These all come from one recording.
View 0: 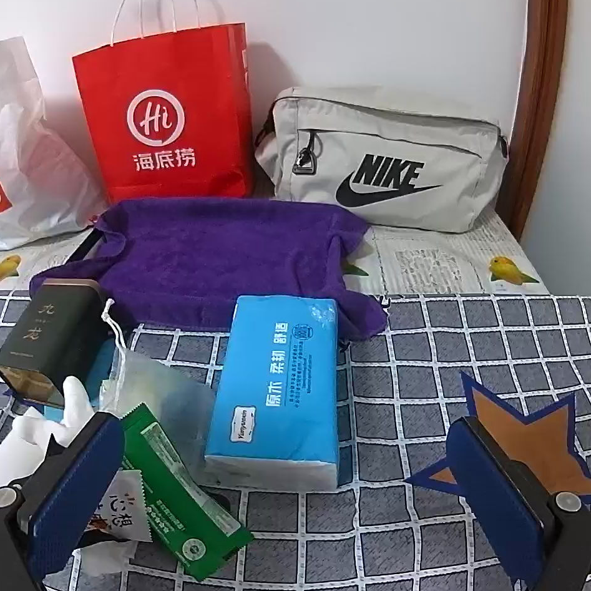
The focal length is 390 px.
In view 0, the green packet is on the left.
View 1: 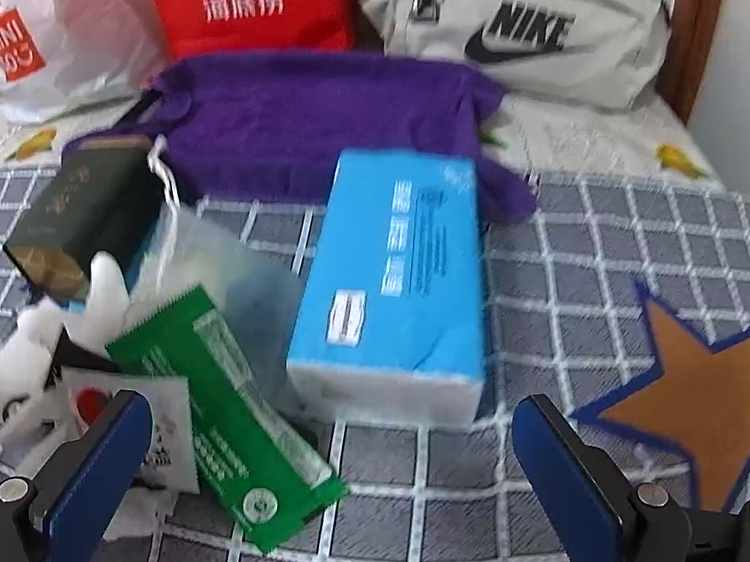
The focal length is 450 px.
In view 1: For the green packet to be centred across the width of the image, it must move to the right.
